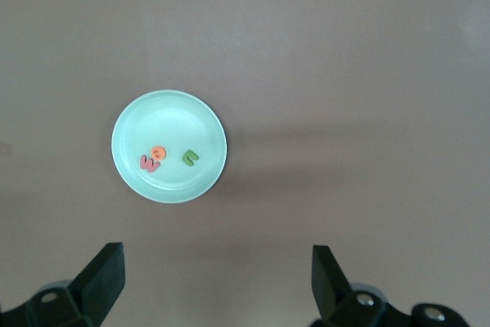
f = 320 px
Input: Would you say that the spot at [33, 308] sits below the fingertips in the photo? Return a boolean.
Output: True
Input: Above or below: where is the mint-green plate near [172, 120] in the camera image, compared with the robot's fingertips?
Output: Above
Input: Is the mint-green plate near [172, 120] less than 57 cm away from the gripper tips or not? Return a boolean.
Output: True
